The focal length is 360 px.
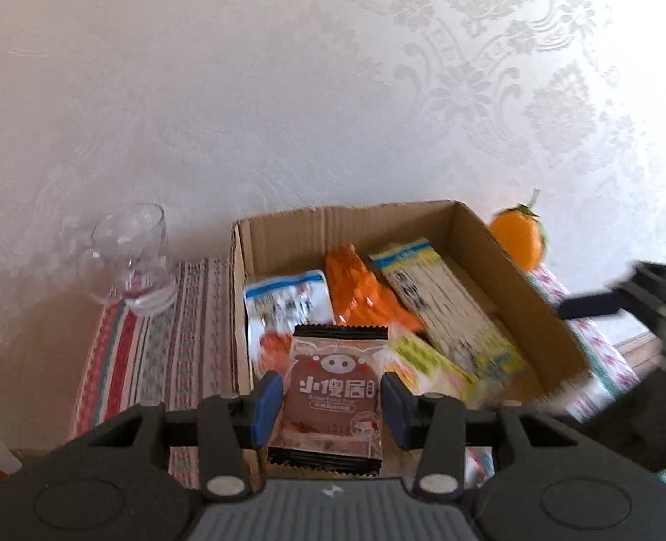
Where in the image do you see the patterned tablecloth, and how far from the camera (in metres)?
[161,346], 0.310 metres

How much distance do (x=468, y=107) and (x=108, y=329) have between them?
46.3 centimetres

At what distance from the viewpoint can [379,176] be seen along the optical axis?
40.1 centimetres

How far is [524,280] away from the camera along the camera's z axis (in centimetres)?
29.3

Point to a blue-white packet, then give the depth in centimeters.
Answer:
(288,303), 31.1 centimeters

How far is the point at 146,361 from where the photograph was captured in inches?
11.64

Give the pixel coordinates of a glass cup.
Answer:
(135, 259)

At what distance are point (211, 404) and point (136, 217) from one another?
0.305m

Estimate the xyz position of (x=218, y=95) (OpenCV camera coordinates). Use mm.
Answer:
(-110, -170, 309)

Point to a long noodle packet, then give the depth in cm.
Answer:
[443, 308], 31.9 cm

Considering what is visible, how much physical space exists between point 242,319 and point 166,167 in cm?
19.3

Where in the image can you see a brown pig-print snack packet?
(334, 395)

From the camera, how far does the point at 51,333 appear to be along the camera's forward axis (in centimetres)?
40.8

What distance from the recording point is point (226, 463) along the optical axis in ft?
0.208

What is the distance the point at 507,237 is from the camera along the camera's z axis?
0.393m

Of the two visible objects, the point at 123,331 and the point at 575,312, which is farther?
the point at 123,331

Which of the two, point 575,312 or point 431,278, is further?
point 431,278

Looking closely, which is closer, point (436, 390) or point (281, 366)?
point (436, 390)

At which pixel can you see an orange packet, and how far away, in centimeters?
(360, 293), 31.8 centimeters

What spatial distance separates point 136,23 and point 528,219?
0.468 meters

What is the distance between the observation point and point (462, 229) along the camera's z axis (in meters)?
0.388

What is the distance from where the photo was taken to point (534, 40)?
325 mm

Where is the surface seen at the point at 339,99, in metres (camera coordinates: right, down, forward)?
(0.006, -0.174, 0.339)
